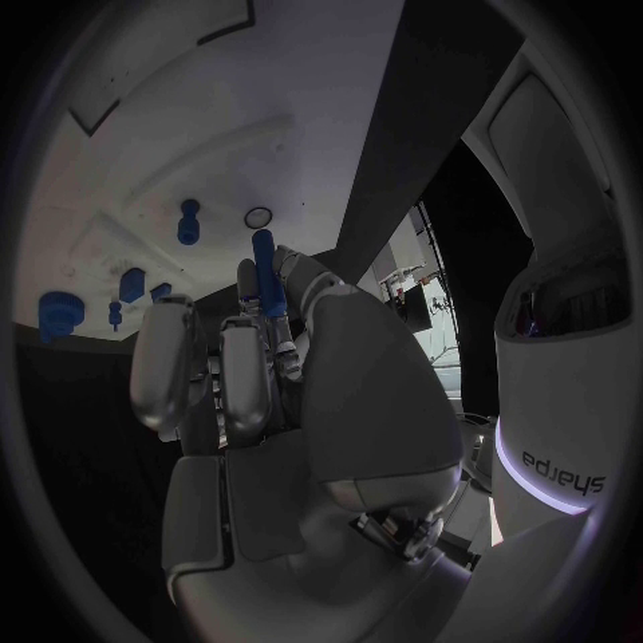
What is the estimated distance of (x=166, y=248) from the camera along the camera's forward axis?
10.9 cm

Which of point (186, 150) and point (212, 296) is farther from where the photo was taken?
point (212, 296)

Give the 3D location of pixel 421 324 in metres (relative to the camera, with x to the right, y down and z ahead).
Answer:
(1.029, 0.032, 1.607)

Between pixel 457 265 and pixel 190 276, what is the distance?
1.350m

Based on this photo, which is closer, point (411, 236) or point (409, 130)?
point (409, 130)

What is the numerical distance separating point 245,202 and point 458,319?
1.358 m

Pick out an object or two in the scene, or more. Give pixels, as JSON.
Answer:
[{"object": "slim blue peg", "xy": [267, 272]}, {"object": "board", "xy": [268, 109]}]

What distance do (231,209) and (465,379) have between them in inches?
57.96

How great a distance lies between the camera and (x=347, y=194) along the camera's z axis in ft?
0.490

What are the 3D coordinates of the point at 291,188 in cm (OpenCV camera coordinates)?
(-1.8, -7.5, 11.5)

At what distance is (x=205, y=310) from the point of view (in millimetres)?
264

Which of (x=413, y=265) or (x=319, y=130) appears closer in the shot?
(x=319, y=130)

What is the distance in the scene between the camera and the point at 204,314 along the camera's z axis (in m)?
0.277

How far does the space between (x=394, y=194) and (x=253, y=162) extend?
0.153 meters

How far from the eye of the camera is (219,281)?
0.200 meters

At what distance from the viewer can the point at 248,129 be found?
0.222 ft

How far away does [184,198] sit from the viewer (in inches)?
3.23

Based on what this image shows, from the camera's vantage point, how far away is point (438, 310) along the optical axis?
3.389 m
